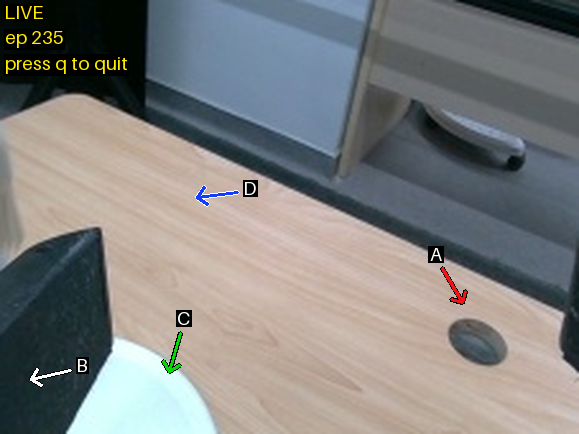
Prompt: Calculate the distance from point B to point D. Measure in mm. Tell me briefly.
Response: Around 497mm, point to point.

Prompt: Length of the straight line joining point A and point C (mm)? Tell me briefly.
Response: They're about 266mm apart.

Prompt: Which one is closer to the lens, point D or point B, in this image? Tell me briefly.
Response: Point B, by the look of it.

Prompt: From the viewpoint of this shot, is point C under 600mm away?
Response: Yep.

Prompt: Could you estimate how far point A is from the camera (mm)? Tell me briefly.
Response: I'd estimate 498mm.

